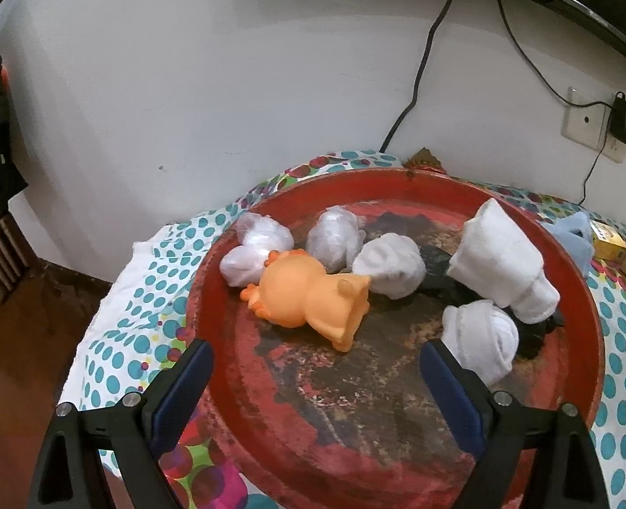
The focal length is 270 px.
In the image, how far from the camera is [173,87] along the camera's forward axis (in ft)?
1.231

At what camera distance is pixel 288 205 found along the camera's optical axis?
27.2 centimetres

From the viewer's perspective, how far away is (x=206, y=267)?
0.623 feet

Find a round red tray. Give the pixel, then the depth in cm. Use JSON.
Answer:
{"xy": [407, 474], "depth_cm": 10.8}

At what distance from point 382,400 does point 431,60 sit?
1.275ft

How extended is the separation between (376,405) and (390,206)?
0.218 meters

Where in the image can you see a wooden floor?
[2, 364]

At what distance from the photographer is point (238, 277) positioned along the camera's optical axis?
199mm

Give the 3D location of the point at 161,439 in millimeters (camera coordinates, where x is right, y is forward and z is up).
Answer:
(-44, 56, -52)

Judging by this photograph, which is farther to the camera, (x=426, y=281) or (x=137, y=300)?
(x=137, y=300)

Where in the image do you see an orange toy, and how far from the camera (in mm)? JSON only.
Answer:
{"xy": [313, 299], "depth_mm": 159}

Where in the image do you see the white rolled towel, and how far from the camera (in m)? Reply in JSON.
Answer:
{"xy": [502, 258], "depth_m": 0.128}

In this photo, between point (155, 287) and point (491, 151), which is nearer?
point (491, 151)

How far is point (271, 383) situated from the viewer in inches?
6.28

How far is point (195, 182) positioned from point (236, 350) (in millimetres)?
433

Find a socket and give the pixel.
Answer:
(585, 121)

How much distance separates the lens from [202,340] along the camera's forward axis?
0.321 ft

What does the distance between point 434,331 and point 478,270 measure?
0.062 m

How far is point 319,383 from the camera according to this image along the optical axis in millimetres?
159

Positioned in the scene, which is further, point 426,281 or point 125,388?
point 125,388

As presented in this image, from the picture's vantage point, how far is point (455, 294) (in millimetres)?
183

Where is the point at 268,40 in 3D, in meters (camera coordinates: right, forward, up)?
(-0.065, 0.304, 0.310)
